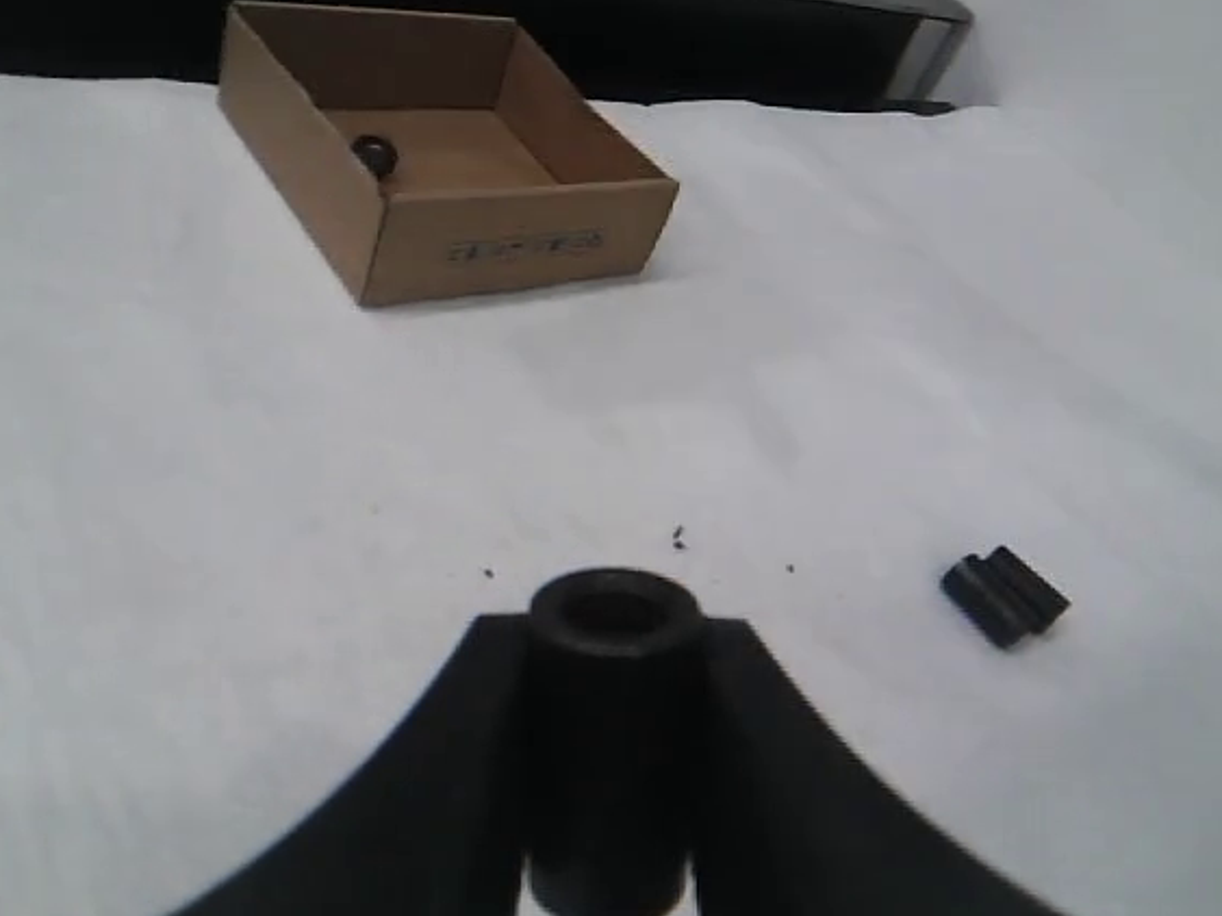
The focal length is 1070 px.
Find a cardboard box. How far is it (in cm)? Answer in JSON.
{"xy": [489, 222], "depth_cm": 41.9}
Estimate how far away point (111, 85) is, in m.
0.477
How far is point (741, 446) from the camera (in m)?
0.436
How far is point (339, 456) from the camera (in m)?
0.356
